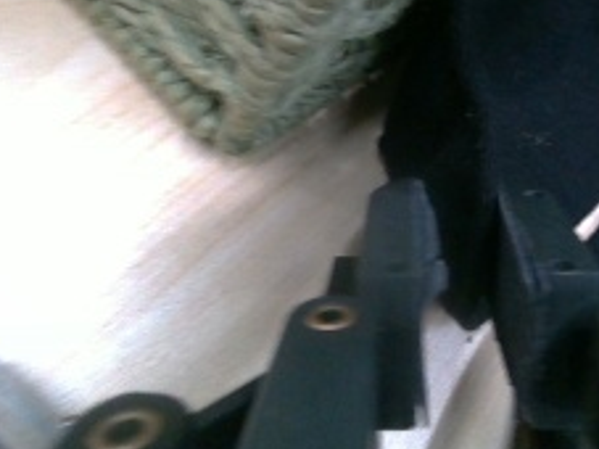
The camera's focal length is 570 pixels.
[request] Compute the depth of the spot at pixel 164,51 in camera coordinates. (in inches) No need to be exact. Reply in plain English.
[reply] From where the picture was taken, the spot at pixel 164,51 is about 4 inches away.
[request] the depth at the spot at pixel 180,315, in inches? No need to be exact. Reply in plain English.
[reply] The depth of the spot at pixel 180,315 is 4 inches.
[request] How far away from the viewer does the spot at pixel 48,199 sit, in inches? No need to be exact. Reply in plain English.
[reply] From the viewpoint of this photo, the spot at pixel 48,199 is 4 inches away.
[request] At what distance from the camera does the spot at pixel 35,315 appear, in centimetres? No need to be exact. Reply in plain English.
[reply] The distance between the lens and the spot at pixel 35,315 is 9 centimetres.
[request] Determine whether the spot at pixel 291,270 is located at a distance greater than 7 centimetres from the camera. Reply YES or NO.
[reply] YES
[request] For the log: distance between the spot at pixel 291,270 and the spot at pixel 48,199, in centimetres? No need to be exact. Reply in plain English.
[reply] The real-world distance between the spot at pixel 291,270 and the spot at pixel 48,199 is approximately 4 centimetres.
